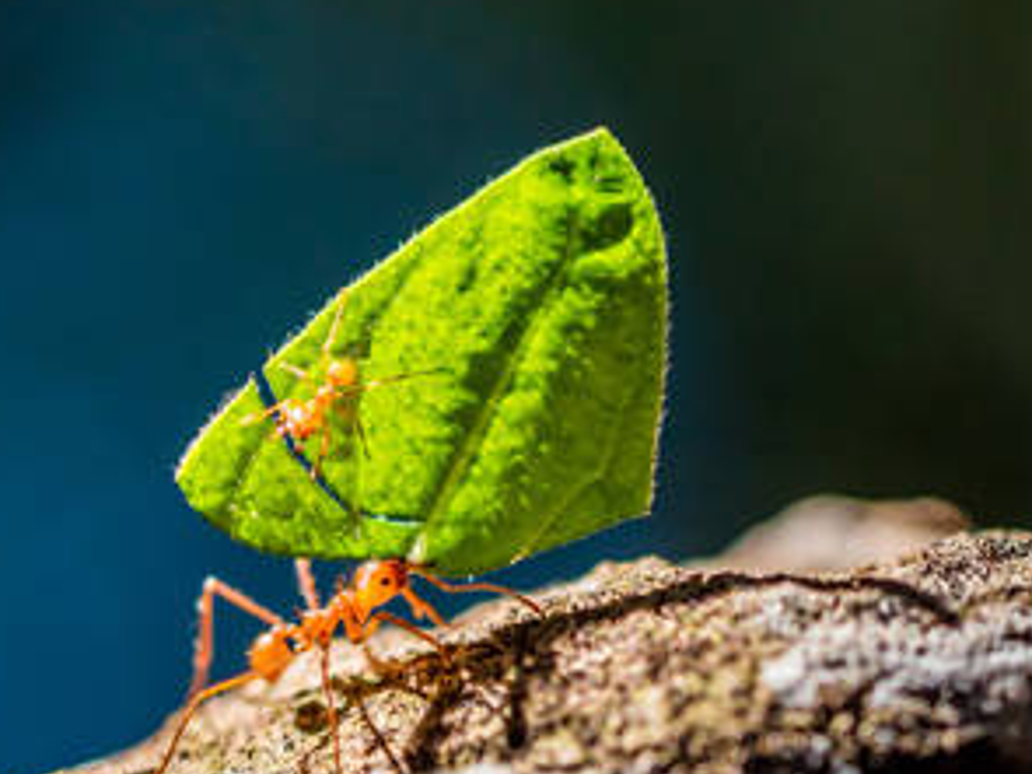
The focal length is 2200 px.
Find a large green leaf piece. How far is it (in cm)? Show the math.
Position in the image: (474, 383)
Edges: (257, 548), (659, 236)
Span in pixels = sqrt((659 - 257)**2 + (548 - 236)**2) = 509 px
Actual span ~ 1.7 cm
Depth = focal length * actual span / span in pixels = 2200 * 1.7 / 509 = 7.3 cm
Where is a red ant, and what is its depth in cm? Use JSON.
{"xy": [306, 639], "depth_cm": 7.7}
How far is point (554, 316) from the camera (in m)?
0.070
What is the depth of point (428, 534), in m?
0.075
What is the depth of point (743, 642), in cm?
6.3
